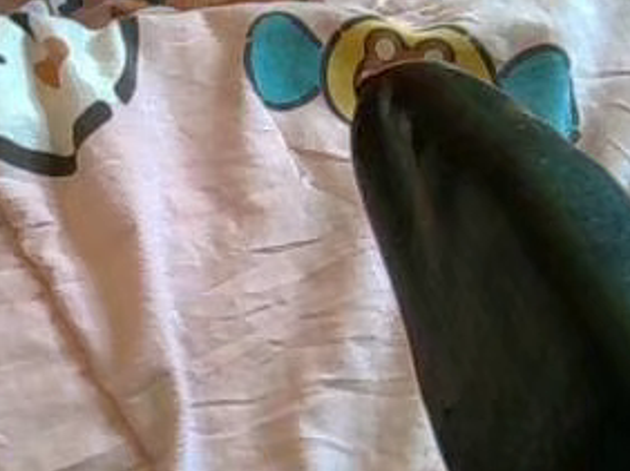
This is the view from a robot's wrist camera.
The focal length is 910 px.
Q: Tell me the distance from the viewpoint to the spot at x=278, y=83. No need to be exact. Write numbers in words.
A: Thirty centimetres.
Q: How far away does the spot at x=226, y=398 sit from the point where this was shot? No need to be exact. Write numbers in words.
A: Twenty-five centimetres.
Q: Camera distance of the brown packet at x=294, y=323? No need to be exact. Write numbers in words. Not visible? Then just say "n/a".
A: n/a
Q: Point to the blanket. Not visible? Then just say "n/a".
A: x=182, y=333
